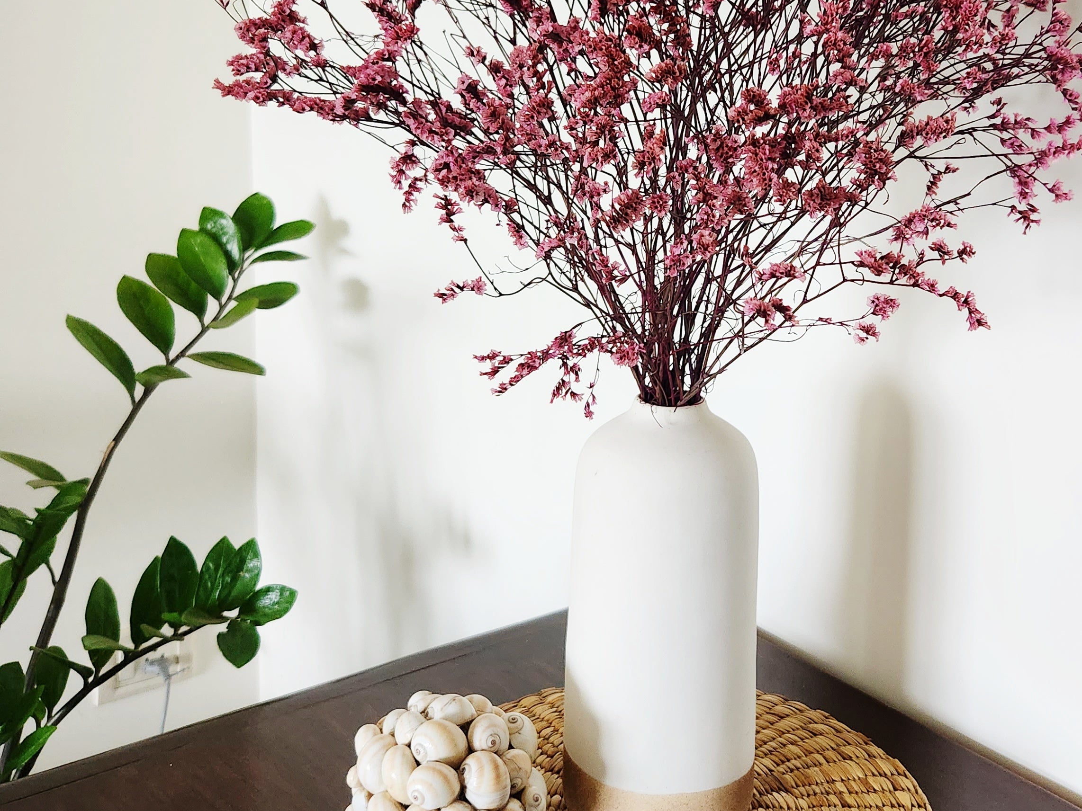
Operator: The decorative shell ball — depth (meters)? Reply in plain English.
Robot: The camera is 0.99 m from the decorative shell ball.
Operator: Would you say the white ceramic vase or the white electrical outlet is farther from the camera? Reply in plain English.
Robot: the white electrical outlet
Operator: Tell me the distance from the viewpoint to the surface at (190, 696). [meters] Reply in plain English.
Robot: The camera is 1.95 m from the surface at (190, 696).
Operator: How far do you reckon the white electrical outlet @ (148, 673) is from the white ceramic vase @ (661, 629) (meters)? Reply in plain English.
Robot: Roughly 1.07 m in a straight line.
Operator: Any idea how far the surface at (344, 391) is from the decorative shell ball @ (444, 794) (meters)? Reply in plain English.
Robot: Best guess: 0.86 m.
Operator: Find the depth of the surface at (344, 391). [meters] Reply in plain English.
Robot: I'd estimate 1.81 m.
